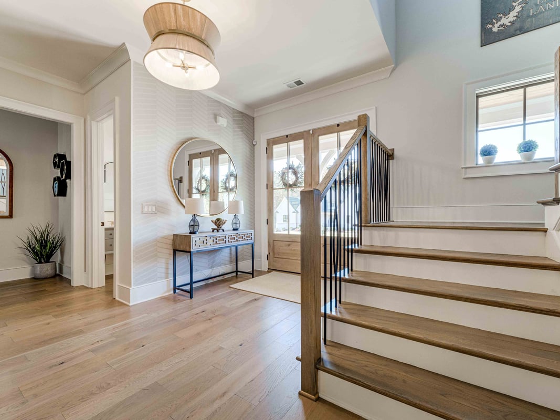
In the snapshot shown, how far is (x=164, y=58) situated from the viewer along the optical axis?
1.99m

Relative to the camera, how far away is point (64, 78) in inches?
149

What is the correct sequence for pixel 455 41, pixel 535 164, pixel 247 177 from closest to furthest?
1. pixel 535 164
2. pixel 455 41
3. pixel 247 177

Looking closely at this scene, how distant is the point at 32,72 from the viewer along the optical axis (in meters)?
3.53

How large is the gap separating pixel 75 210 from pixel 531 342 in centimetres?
506

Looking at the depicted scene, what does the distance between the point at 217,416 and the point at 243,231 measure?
112 inches

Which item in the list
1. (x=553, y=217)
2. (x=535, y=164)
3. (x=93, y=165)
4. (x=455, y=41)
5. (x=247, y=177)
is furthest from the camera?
(x=247, y=177)

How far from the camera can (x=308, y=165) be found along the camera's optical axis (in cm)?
426

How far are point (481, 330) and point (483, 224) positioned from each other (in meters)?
1.89

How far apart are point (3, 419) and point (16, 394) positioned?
24 cm

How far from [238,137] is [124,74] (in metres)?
1.87

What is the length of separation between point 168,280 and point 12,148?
3.62m

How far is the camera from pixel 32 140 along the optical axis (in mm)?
4656

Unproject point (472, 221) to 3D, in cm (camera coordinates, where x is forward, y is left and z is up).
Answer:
(286, -219, -13)

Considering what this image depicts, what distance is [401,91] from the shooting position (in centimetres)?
339

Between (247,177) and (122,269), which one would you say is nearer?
(122,269)

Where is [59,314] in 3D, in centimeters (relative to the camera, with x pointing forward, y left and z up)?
(286, 234, -111)

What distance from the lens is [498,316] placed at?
1356 mm

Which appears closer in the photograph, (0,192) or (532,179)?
(532,179)

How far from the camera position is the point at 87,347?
2.16 meters

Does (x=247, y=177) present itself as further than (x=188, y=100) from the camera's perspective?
Yes

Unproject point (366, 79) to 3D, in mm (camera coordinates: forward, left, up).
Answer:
(3644, -1240, 1861)

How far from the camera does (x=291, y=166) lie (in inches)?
176
